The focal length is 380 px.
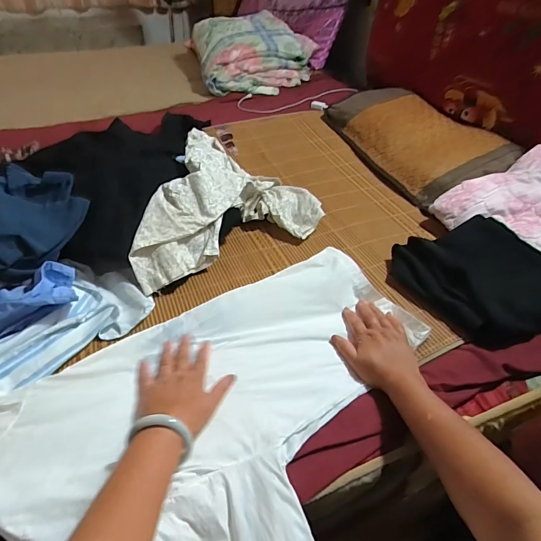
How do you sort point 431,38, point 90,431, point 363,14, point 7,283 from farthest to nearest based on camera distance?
point 363,14
point 431,38
point 7,283
point 90,431

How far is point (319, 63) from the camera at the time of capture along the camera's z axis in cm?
162.7

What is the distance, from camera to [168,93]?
1455mm

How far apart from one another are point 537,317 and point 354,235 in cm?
36.8

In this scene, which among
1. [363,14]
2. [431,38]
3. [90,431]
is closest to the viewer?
[90,431]

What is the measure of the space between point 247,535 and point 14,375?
380 millimetres

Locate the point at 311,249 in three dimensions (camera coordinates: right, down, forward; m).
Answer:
(0.089, -0.046, 0.812)

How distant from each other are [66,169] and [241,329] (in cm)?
44.8

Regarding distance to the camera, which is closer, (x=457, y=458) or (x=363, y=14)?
(x=457, y=458)

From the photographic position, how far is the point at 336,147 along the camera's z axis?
1155mm

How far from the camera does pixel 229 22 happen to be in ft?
4.944

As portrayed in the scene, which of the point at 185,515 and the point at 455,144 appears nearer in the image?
the point at 185,515

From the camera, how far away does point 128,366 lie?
0.554m

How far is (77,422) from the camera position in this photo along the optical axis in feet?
1.597

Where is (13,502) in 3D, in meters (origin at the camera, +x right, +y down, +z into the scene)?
(-0.278, 0.251, 0.409)

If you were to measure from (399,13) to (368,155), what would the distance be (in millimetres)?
555

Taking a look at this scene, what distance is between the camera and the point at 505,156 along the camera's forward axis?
94.8cm

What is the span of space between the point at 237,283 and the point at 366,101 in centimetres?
85.1

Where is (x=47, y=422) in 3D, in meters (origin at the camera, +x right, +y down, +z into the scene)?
(-0.284, 0.194, 0.481)

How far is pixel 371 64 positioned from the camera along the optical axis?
1.477 meters

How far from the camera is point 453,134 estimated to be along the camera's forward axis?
1.053 meters

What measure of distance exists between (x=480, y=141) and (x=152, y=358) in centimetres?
98.9

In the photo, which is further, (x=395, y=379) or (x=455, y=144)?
(x=455, y=144)
